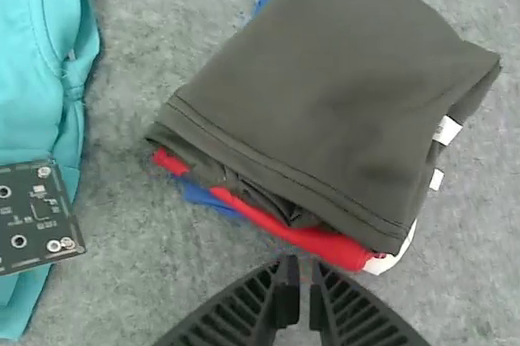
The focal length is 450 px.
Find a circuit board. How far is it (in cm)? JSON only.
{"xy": [35, 216], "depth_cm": 16.4}
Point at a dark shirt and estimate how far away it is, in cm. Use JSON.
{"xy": [330, 96], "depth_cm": 26.3}
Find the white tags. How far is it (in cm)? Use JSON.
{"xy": [445, 133], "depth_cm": 26.4}
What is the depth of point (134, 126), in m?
0.298
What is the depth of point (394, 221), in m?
0.251
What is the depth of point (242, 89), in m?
0.259
